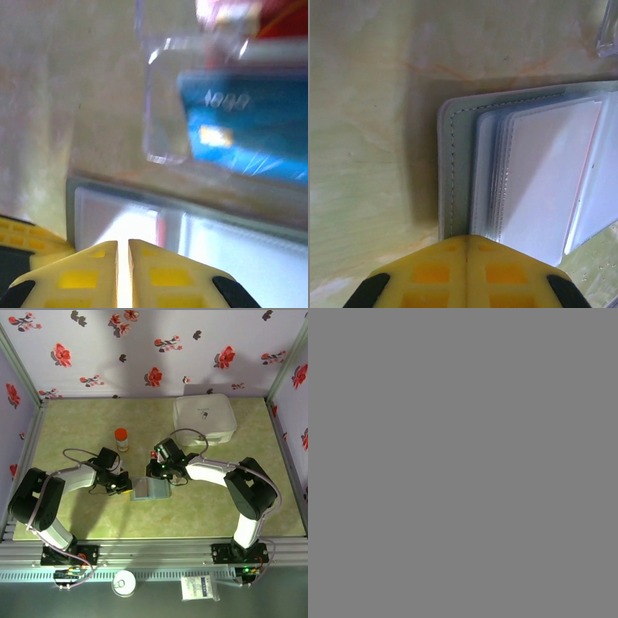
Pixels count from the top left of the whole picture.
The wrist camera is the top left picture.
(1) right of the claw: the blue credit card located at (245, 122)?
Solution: yes
